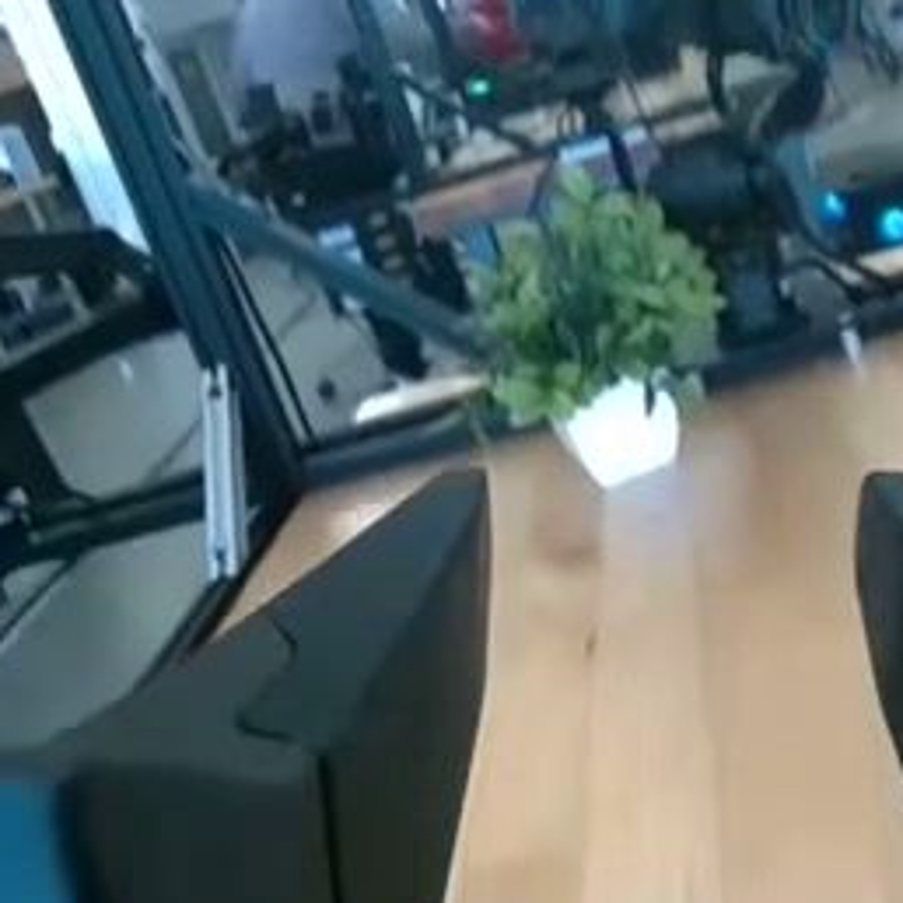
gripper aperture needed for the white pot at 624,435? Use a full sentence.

For the white pot at 624,435, the width is 2.5 inches.

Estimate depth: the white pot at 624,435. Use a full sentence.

The distance between the camera and the white pot at 624,435 comes out to 24.8 inches.

